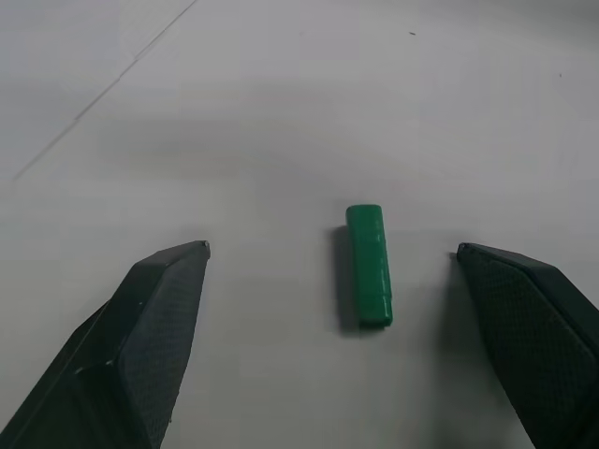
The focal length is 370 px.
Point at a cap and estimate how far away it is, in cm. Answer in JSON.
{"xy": [368, 266], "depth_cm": 9.2}
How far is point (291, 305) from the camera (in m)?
0.097
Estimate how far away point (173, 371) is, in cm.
7.4
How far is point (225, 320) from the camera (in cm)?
9.5
